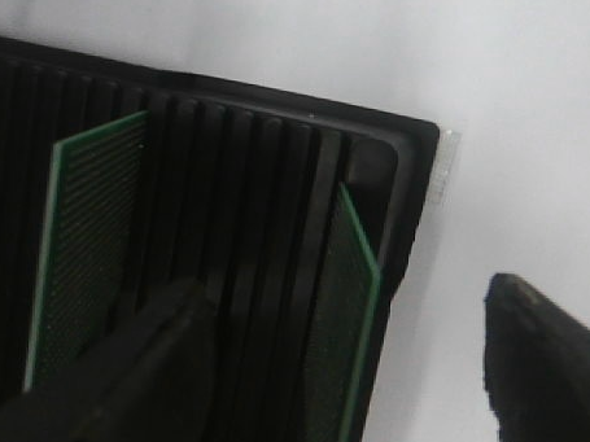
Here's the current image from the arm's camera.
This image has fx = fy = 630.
measured depth of the surface at x=563, y=362 (centimeters) = 9
depth reading for the surface at x=231, y=232 (centimeters) = 20
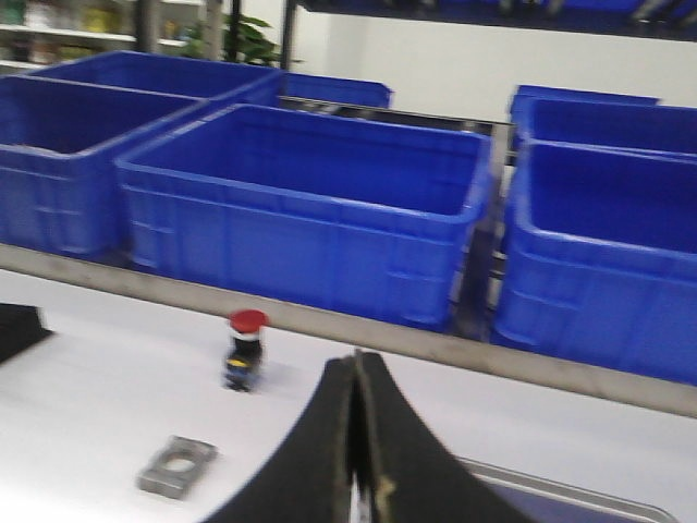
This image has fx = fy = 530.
measured depth of the surface at x=23, y=172 (centimeters) = 67
depth reading for the surface at x=289, y=331 (centimeters) = 65
